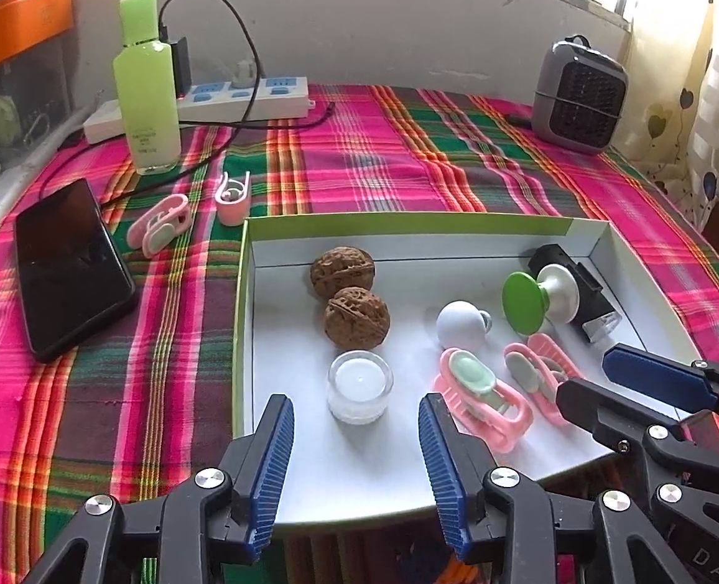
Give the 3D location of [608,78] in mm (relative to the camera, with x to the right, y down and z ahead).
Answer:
(292, -254, 328)

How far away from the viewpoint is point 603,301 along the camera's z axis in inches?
7.53

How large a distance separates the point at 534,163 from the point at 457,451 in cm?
35.7

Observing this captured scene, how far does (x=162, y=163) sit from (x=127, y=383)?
201mm

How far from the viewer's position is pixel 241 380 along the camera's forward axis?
0.445ft

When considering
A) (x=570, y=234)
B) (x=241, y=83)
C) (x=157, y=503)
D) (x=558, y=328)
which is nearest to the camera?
(x=157, y=503)

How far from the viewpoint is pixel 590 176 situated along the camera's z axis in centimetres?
36.0

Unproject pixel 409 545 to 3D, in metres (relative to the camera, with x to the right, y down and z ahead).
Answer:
(0.020, 0.097, 0.124)

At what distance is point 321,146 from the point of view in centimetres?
32.3

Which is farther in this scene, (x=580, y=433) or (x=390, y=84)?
(x=390, y=84)

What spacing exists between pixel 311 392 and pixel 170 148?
0.239 meters

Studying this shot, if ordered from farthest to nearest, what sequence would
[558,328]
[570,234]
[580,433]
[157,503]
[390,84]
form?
[390,84] → [570,234] → [558,328] → [580,433] → [157,503]

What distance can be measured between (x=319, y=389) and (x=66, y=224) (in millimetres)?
216

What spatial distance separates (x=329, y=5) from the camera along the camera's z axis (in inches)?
17.12

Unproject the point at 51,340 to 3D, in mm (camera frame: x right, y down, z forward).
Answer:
(-166, 24, 156)

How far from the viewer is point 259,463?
3.24 inches

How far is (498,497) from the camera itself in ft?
0.231

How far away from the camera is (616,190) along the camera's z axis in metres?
0.351

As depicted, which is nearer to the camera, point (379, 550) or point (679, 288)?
point (379, 550)

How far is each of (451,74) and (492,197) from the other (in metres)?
0.374

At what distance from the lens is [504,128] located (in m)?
0.412

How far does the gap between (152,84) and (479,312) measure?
11.08 inches

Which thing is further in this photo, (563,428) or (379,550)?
(563,428)
